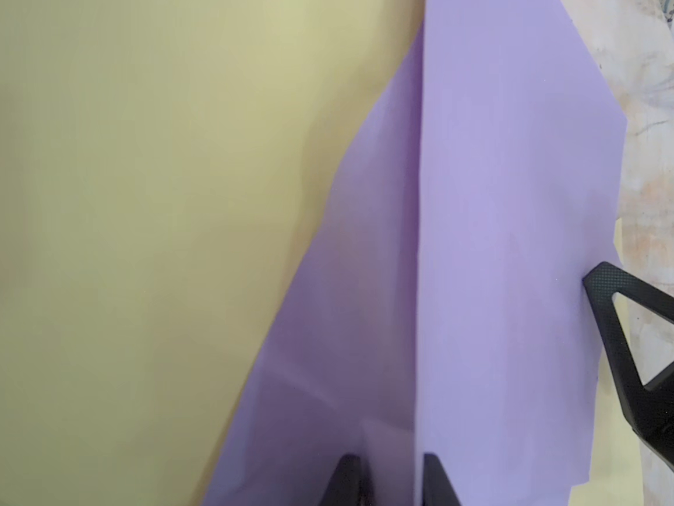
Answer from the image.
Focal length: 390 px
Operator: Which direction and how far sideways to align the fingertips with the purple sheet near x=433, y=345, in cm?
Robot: right by 1.2 centimeters
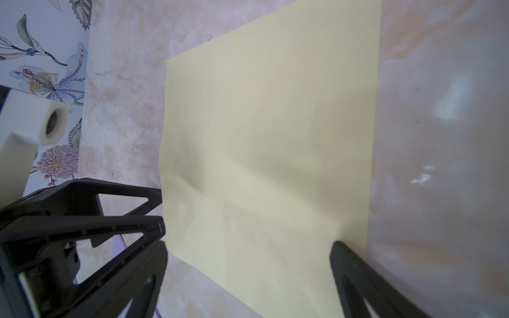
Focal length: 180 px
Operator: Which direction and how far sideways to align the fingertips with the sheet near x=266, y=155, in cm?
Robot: right by 1.0 centimeters
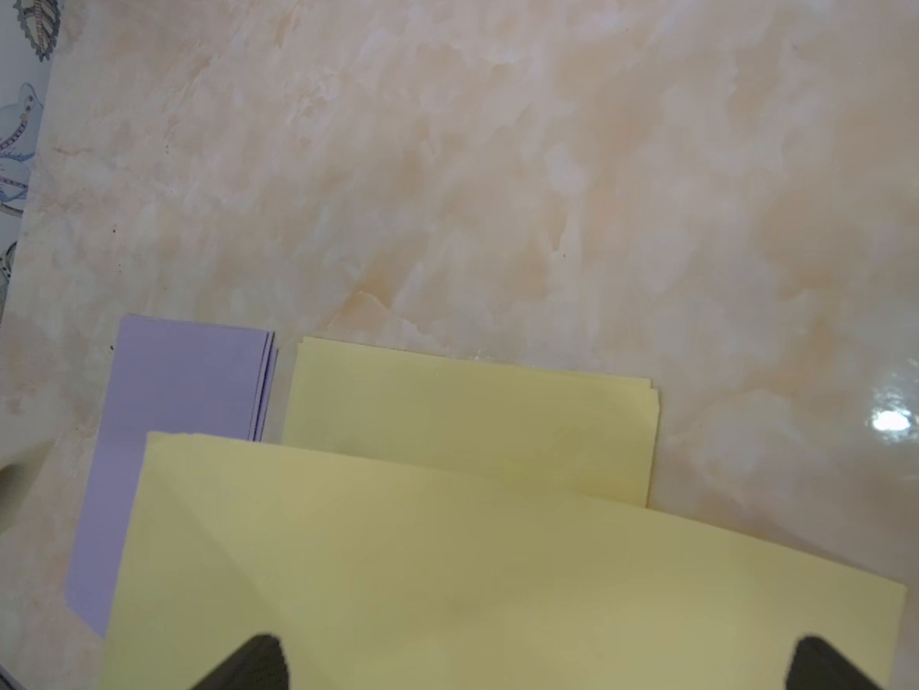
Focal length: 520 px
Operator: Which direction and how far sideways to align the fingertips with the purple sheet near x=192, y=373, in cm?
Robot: left by 22.7 centimeters
